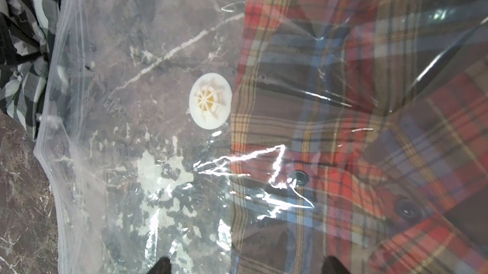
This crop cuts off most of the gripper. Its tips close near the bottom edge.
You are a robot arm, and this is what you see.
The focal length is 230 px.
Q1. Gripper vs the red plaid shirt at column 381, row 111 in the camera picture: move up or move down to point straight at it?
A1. up

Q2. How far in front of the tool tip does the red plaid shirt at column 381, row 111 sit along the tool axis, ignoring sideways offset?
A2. 75 millimeters

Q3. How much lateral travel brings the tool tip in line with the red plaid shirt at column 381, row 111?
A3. right by 85 millimeters

